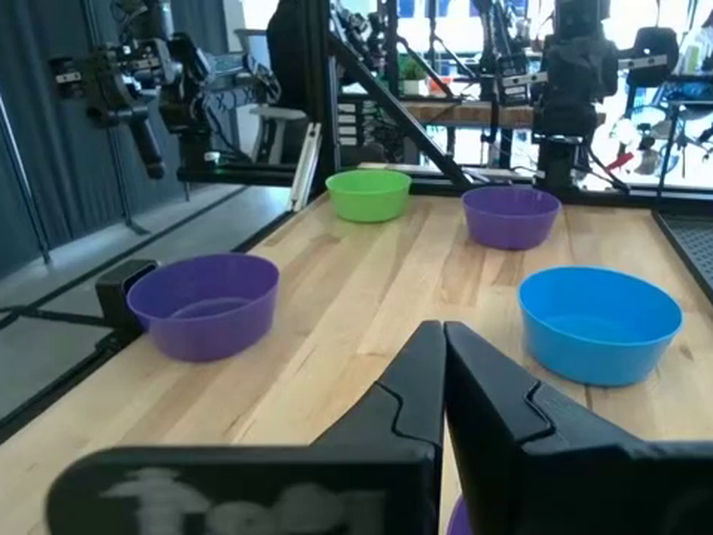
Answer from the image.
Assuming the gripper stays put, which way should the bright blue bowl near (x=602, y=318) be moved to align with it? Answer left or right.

Left

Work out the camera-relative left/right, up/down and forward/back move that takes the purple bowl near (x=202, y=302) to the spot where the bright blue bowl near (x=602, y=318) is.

Right: 0.359 m, then down: 0.012 m, then back: 0.030 m

